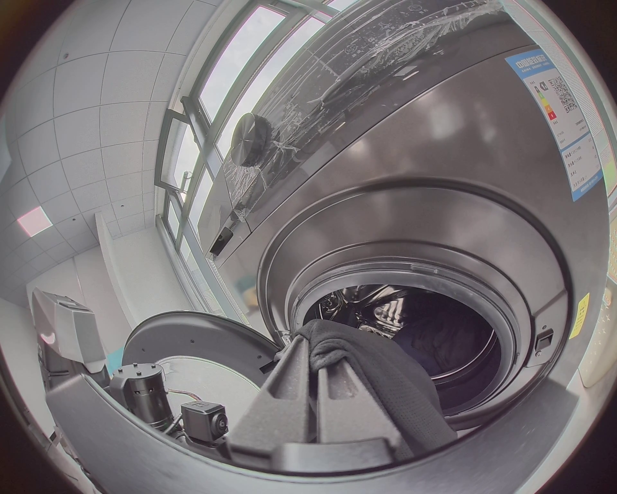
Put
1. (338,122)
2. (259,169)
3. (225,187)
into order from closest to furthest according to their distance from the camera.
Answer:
(338,122)
(259,169)
(225,187)

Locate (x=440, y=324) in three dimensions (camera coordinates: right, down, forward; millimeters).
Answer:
(290, 172, 286)

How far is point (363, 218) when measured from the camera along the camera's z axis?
0.138 m

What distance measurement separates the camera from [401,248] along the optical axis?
130 millimetres

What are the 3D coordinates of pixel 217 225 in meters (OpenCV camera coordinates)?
(-0.153, -0.035, 0.259)

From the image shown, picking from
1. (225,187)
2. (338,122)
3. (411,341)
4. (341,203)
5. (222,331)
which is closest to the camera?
(338,122)

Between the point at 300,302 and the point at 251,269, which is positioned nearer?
the point at 300,302

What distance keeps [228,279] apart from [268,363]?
18.7 cm

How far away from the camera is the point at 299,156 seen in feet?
0.454

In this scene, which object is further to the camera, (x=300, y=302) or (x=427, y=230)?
(x=300, y=302)

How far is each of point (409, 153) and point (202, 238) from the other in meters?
0.384

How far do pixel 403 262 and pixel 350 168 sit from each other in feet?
0.291

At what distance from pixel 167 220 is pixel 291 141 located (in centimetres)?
452.6

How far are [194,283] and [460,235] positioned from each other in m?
4.028

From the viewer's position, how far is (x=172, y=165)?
1.998 meters

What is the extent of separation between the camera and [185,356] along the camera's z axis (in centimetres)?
23.6

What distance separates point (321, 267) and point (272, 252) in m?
0.071

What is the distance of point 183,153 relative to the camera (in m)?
1.782

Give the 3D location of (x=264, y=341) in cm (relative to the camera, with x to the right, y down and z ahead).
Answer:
(-8.3, 18.3, 28.7)

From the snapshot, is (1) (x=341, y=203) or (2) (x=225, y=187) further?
(2) (x=225, y=187)

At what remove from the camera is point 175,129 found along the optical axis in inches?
59.73

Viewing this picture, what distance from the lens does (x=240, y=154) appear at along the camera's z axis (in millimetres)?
161

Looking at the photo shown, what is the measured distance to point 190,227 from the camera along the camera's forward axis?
2410 mm
